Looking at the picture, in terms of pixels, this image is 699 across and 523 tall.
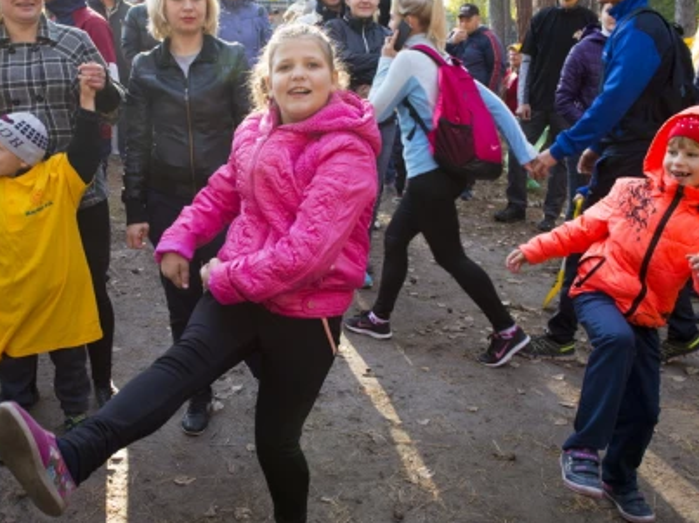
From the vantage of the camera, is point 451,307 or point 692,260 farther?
point 451,307

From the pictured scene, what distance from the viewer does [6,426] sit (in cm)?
195

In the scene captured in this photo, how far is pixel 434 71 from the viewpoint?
15.1ft

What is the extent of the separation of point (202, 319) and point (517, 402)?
2570mm

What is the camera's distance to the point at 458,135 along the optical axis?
4.52 meters

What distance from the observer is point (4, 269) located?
335 centimetres

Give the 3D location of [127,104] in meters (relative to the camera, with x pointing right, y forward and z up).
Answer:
(-1.13, 3.66, 0.80)

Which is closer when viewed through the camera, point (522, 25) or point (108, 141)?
point (108, 141)

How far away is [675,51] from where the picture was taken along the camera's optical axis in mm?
4582

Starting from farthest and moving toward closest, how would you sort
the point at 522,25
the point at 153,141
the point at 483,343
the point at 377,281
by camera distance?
the point at 522,25
the point at 377,281
the point at 483,343
the point at 153,141

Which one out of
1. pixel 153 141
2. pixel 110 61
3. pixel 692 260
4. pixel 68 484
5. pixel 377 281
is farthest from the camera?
pixel 377 281

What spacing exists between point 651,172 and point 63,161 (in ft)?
8.85

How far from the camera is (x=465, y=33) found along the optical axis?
9.93 meters

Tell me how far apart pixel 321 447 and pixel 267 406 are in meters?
1.41

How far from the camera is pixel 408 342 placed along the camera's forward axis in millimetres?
5376

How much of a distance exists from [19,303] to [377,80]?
8.88 ft

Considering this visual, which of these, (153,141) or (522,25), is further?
(522,25)

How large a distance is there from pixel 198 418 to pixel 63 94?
1.84m

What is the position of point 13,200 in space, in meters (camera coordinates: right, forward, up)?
(-1.55, 3.27, 0.28)

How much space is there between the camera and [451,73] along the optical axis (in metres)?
4.60

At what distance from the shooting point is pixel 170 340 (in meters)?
5.25

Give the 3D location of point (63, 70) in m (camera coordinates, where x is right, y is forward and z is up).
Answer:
(-1.40, 3.51, 0.94)

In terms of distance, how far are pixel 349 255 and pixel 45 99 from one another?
190cm
